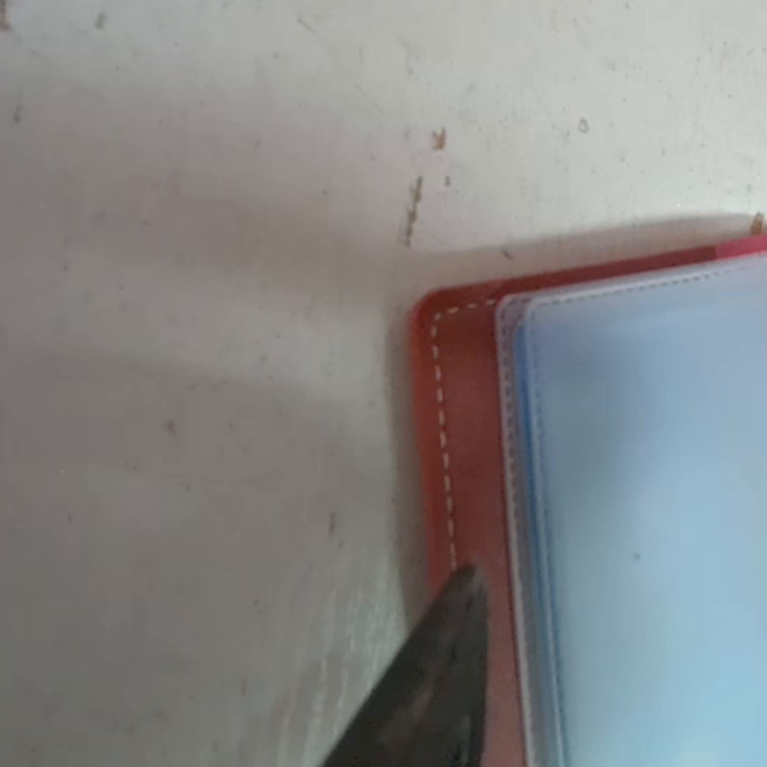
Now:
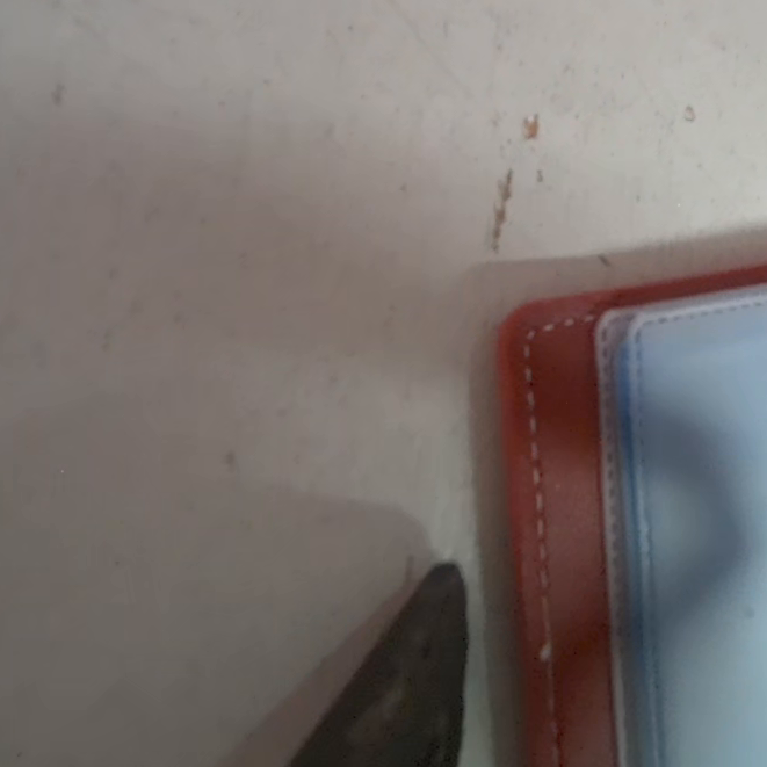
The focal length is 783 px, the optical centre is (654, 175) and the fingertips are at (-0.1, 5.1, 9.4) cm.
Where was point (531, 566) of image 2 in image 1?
[440, 516]
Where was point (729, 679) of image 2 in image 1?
[618, 611]
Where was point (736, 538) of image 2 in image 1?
[621, 490]
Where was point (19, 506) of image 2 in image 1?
out of view
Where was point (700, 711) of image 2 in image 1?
[592, 637]
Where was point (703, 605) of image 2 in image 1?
[593, 545]
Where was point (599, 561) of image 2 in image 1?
[501, 511]
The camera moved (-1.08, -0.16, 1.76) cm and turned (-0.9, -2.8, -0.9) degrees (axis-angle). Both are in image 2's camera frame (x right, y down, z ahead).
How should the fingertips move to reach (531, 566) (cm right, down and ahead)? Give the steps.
Match in image 1: (440, 516)
Lens distortion: small
With the camera's turn undone = (440, 516) rotated by (0.9, 2.8, 0.9) degrees = (477, 494)
Disparity in y = 494 − 566 = -72 px
Pixels from centre = 494 − 175 = 319 px
Depth = (focal length × move down − pixels from centre × move ahead) / disparity = (783 × (-0.16) − 319 × 1.76) / (-72) = (-125.28 − 561.44) / (-72) = -686.72 / (-72) = 9.5 cm
Right of the camera ≈ -1.5 cm
Down from the camera ≈ 4.5 cm
From the fingertips = (right, down, depth) − fingertips = (-1.5, 4.5, 9.5) − (-0.1, 5.1, 9.4) = (-1.4, -0.6, 0.1) cm
Between the fingers? yes
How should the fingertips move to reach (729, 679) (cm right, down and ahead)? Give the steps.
Match in image 1: (618, 611)
Lens distortion: small
With the camera's turn undone = (618, 611) rotated by (0.9, 2.8, 0.9) degrees = (650, 594)
Disparity in y = 594 − 679 = -85 px
Pixels from centre = 594 − 175 = 419 px
Depth = (focal length × move down − pixels from centre × move ahead) / disparity = (783 × (-0.16) − 419 × 1.76) / (-85) = (-125.28 − 737.44) / (-85) = -862.72 / (-85) = 10.1 cm
Right of the camera ≈ 1.0 cm
Down from the camera ≈ 6.1 cm
From the fingertips = (right, down, depth) − fingertips = (1.0, 6.1, 10.1) − (-0.1, 5.1, 9.4) = (1.1, 1.0, 0.7) cm
Between the fingers? maybe
